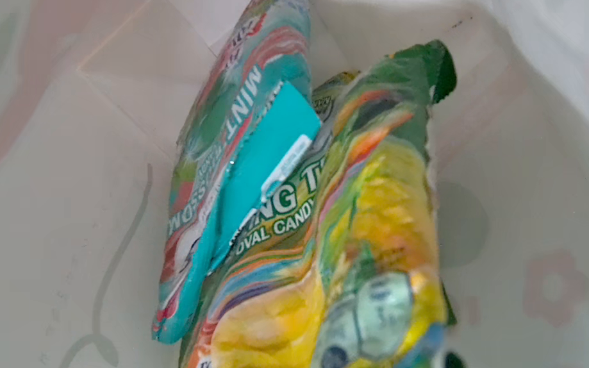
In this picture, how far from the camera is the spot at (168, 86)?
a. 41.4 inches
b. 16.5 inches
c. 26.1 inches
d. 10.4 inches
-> d
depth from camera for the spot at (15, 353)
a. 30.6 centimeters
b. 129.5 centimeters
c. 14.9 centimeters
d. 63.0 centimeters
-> c
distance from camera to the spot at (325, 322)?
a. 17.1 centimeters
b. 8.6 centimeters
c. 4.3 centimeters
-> b
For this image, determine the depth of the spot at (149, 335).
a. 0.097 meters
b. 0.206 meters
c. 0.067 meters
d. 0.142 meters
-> b
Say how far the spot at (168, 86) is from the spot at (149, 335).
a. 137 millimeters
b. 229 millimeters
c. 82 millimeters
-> a
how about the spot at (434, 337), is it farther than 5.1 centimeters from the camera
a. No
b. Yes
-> b
